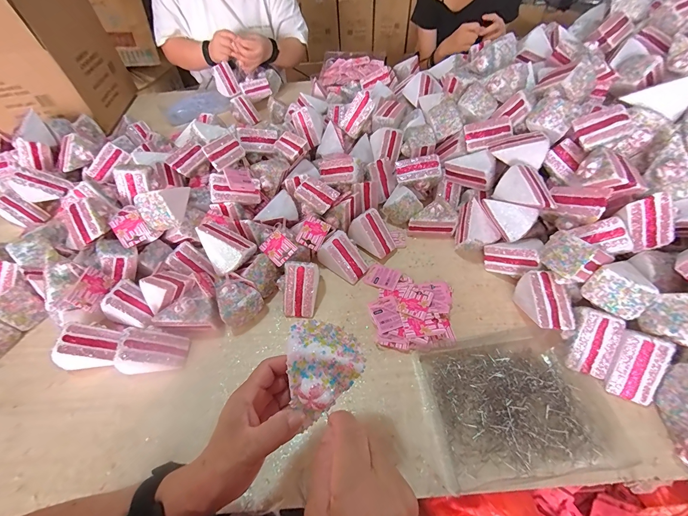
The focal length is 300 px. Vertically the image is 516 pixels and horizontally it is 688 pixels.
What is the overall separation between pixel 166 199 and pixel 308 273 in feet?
0.88

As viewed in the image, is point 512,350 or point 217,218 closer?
point 512,350

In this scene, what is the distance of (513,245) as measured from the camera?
516mm

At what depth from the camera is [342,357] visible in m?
0.24

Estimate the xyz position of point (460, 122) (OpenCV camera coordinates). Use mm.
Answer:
(238, -275, 604)

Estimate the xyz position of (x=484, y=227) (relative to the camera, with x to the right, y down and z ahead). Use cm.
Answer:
(25.7, -5.5, 54.3)

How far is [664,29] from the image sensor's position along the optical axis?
60.2 cm

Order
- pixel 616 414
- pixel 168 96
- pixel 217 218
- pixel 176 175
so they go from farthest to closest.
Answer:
pixel 168 96, pixel 176 175, pixel 217 218, pixel 616 414

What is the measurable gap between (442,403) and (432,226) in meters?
0.32

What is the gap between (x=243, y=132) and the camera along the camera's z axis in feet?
2.14

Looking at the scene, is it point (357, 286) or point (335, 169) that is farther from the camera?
point (335, 169)

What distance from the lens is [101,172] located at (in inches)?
27.28

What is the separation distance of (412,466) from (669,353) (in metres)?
0.37

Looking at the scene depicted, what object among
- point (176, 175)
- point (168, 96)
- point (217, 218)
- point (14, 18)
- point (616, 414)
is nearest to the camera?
point (616, 414)

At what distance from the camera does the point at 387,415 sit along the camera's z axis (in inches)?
16.24

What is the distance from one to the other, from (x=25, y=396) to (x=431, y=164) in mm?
805

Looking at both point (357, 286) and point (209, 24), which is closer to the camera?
point (357, 286)

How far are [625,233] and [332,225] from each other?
45.8 cm

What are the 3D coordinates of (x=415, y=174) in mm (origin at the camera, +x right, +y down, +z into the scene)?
(151, -175, 625)

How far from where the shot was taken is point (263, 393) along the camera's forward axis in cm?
28.0

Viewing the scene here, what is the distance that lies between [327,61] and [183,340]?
1126 millimetres

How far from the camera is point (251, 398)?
10.53 inches

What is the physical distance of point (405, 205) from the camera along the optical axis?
59.7 cm
